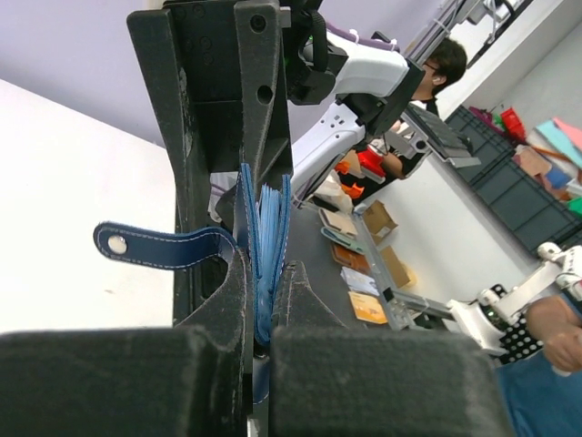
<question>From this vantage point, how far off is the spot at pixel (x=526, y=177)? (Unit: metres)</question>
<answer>2.2 m</answer>
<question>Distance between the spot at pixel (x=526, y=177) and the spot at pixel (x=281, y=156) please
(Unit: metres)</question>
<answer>2.4 m</answer>
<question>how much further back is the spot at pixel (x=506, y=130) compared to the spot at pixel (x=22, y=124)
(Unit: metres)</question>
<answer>1.8 m</answer>
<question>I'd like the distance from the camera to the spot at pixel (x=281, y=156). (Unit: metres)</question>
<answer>0.2 m</answer>
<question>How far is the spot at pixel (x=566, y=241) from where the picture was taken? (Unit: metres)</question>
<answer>1.9 m</answer>
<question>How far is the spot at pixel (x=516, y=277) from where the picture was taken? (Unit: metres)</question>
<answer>2.1 m</answer>
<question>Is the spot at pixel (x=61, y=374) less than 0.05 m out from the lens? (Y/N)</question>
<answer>Y</answer>
